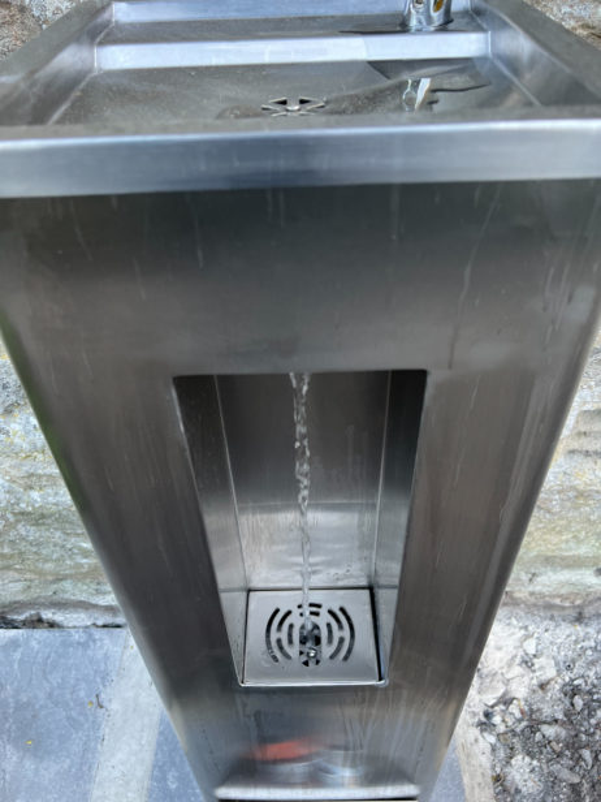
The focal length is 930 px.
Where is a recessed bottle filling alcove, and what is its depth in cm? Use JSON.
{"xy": [334, 517], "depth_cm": 81.4}
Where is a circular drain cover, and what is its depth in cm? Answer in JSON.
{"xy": [312, 643], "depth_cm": 83.6}
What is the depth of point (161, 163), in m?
0.52
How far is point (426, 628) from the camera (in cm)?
71.0
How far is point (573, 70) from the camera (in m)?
0.58
